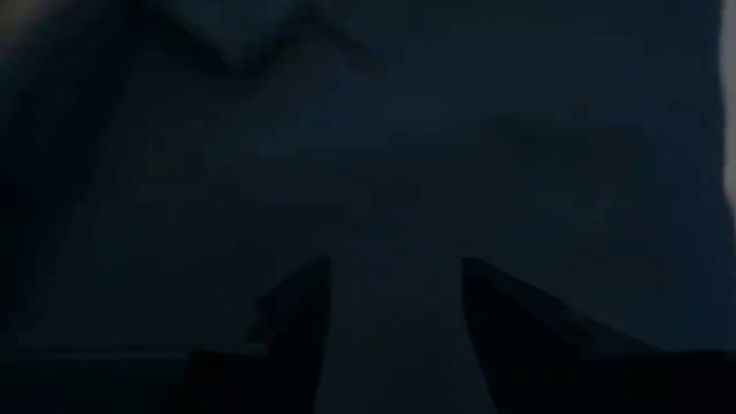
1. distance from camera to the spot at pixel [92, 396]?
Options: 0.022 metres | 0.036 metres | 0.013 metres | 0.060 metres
0.036 metres
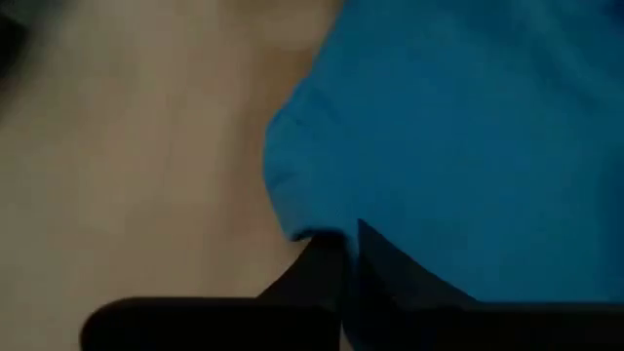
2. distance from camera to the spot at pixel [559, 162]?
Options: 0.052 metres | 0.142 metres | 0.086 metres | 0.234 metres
0.142 metres
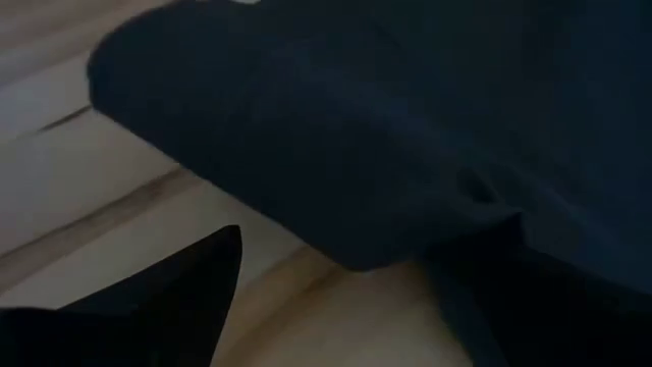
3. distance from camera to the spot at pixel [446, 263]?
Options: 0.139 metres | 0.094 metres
0.139 metres
